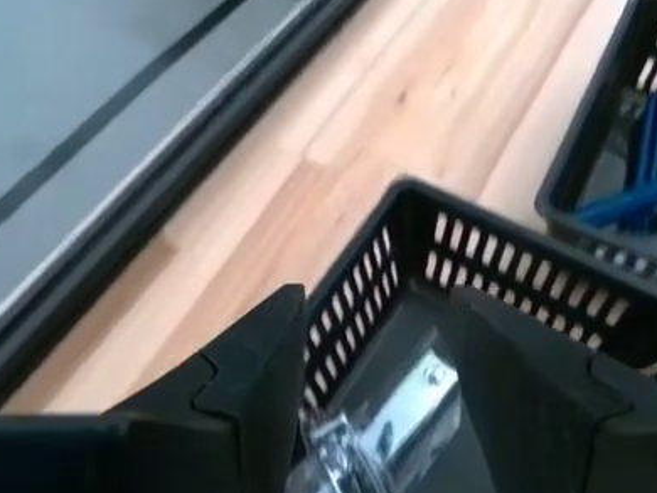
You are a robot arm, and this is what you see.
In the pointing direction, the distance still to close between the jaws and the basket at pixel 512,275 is 95 millimetres.
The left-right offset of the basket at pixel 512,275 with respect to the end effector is 60 millimetres to the right.
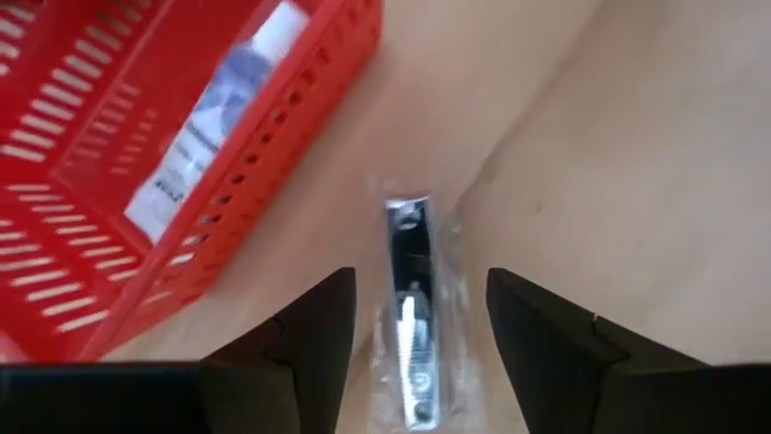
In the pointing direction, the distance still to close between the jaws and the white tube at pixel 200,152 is 43 millimetres.
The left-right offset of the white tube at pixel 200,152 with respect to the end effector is 78 millimetres to the left.
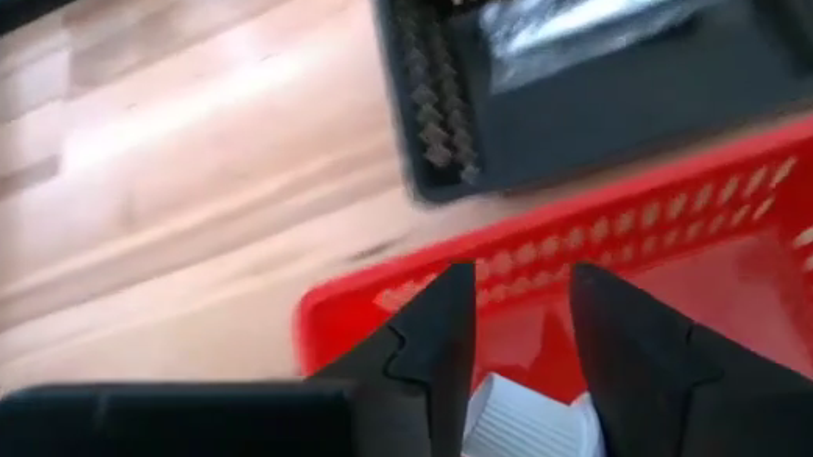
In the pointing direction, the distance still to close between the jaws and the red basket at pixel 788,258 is 48 millimetres.
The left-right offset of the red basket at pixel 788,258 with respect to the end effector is 88 millimetres to the right.
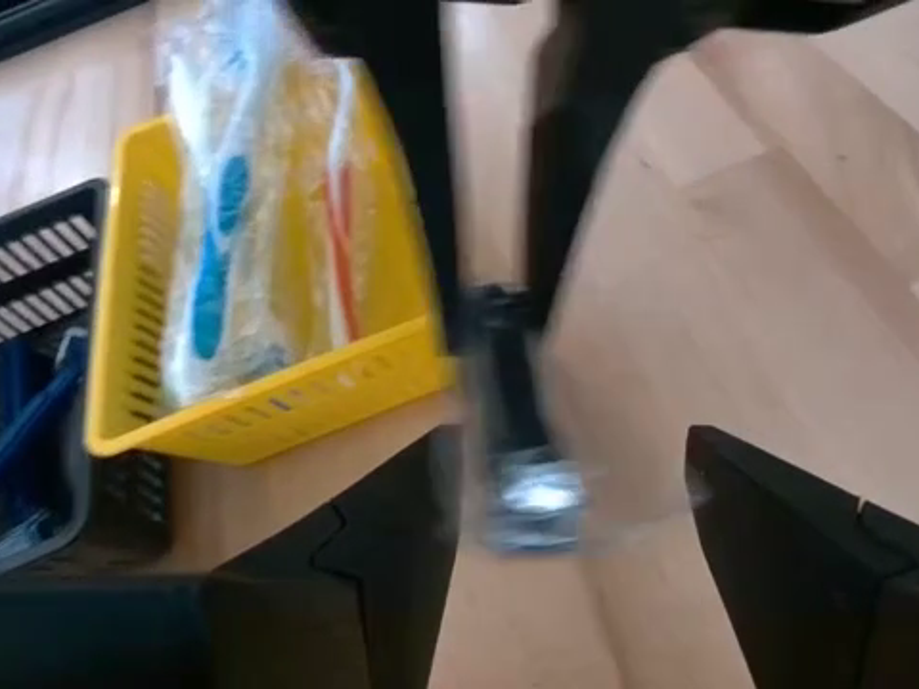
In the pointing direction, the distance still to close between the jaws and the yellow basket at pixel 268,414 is 76 millimetres.
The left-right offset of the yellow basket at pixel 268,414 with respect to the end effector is 89 millimetres to the left.
